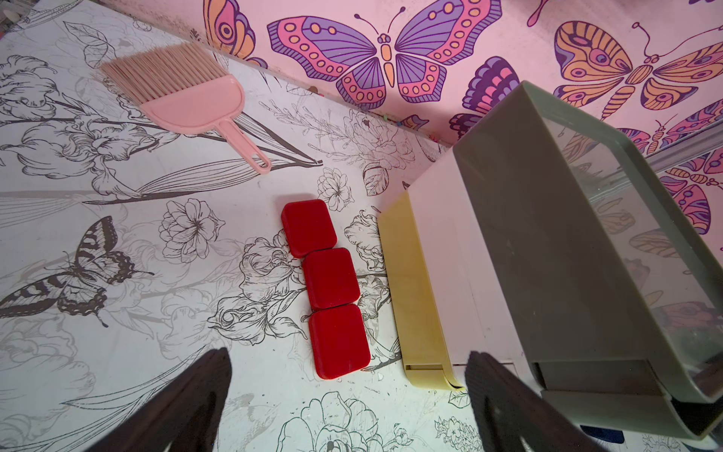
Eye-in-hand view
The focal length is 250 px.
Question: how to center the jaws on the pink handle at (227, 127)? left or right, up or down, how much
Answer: left by 15.0cm, up by 4.3cm

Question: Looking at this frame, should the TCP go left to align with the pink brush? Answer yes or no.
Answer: yes

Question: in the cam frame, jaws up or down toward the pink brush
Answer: up

